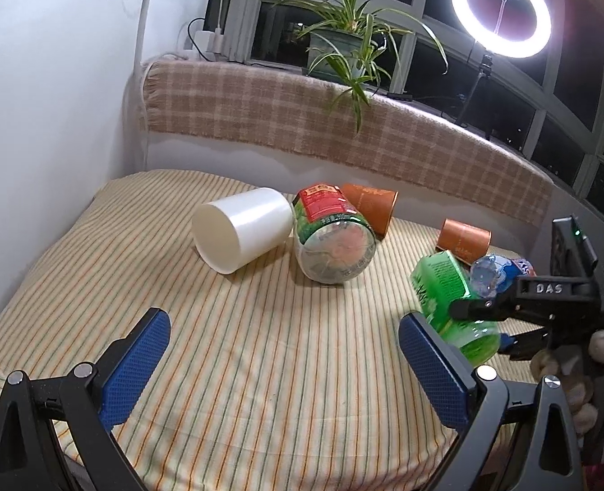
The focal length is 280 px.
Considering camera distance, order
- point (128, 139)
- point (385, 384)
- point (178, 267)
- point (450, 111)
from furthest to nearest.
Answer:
point (450, 111) > point (128, 139) > point (178, 267) > point (385, 384)

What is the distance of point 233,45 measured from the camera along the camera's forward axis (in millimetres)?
899

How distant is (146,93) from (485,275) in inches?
25.09

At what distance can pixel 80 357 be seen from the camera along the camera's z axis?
159mm

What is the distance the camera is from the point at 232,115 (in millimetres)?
429

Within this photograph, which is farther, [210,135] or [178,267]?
[210,135]

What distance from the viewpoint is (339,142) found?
0.459m

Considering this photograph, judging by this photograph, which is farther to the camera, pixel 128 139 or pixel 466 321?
pixel 128 139

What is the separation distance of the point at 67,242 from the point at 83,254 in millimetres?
35

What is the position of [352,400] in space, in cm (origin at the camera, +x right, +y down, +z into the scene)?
(4.4, 12.8, 20.3)

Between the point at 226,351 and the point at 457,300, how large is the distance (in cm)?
20.3

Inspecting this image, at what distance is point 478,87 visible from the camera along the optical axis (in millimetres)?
459

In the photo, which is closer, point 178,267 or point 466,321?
point 466,321

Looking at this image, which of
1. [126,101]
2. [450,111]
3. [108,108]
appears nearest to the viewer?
[108,108]

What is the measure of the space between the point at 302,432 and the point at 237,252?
0.547ft

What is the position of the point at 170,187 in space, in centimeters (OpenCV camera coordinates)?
(-20.8, -9.3, 40.1)

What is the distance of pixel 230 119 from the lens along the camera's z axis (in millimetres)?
433

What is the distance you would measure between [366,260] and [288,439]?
19.5 centimetres

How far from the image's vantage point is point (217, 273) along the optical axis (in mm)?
282

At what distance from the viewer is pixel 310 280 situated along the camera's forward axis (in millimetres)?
310

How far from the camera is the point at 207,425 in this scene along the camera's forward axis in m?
0.159

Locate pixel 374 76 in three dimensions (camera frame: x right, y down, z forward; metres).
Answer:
(0.117, -0.258, 0.361)

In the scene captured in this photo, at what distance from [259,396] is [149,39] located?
0.586m
